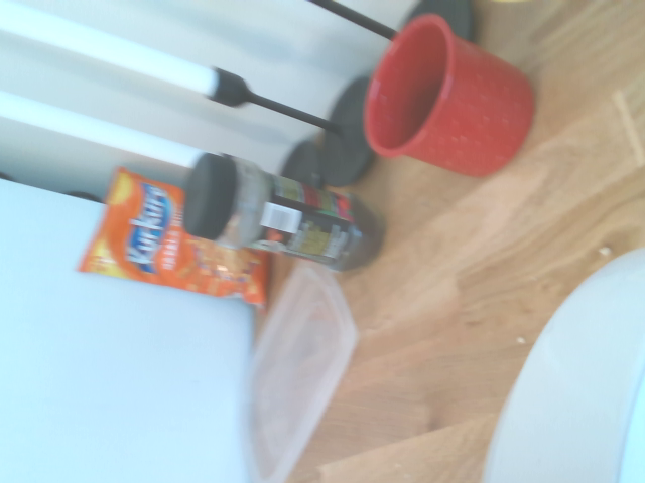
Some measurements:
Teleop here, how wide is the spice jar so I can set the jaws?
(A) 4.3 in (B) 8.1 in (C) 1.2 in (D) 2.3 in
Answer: D
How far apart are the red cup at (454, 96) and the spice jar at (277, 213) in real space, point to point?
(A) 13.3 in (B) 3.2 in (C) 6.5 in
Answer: C
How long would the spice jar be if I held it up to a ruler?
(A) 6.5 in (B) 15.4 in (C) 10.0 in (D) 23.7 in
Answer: A
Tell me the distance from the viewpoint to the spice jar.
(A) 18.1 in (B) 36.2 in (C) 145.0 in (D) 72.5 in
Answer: A
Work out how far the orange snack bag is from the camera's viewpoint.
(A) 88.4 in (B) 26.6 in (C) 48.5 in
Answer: B
